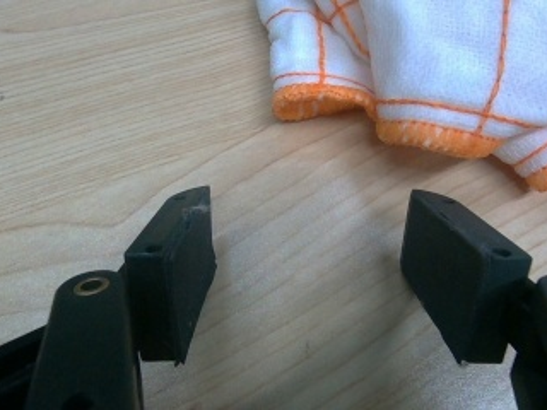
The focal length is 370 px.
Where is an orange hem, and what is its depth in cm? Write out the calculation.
Location: (457, 142)
Edges: (376, 126), (495, 149)
Span in pixels = √((495 − 376)² + (149 − 126)²) = 121 px
Real span ≈ 3.3 cm
Depth = focal length × real span ÷ span in pixels = 370 × 3.3 ÷ 121 = 10.1 cm
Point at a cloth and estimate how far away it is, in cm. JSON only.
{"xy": [479, 79], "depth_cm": 9.6}
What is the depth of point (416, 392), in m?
0.09
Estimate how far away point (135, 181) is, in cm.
12.1
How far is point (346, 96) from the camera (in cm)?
11.8
